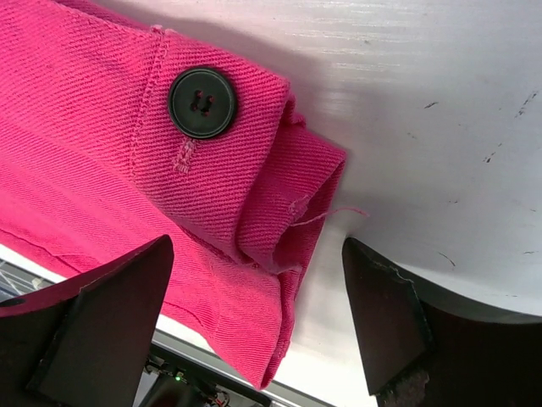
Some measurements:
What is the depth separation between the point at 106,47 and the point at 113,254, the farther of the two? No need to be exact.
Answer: 12 cm.
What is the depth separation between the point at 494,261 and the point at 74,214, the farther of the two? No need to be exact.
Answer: 9 cm.
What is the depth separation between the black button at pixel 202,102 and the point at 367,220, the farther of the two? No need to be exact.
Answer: 4 cm.
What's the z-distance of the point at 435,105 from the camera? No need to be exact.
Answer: 10 cm.
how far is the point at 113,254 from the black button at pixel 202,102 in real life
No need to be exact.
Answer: 17 cm.
